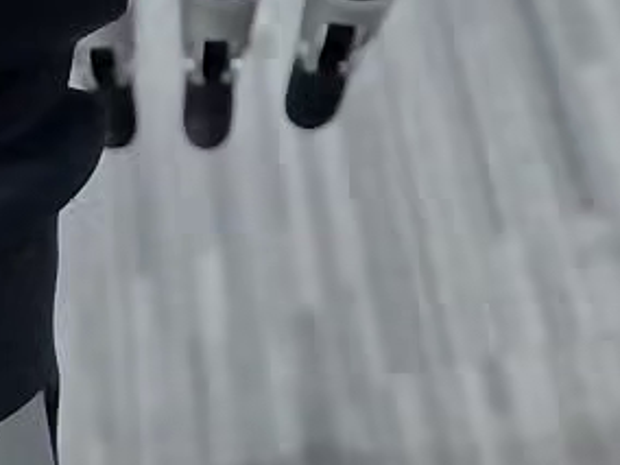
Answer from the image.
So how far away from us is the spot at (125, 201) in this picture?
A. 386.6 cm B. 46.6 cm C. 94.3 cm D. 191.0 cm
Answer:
C
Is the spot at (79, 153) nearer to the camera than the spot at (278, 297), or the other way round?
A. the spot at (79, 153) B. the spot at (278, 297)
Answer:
A
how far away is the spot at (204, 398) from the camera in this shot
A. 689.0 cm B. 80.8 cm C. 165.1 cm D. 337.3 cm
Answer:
B
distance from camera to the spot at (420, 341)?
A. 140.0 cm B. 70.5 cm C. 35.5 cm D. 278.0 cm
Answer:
B
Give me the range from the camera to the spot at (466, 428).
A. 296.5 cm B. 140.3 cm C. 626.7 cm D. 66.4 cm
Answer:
D
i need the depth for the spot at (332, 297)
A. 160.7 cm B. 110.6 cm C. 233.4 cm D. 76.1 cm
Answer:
D
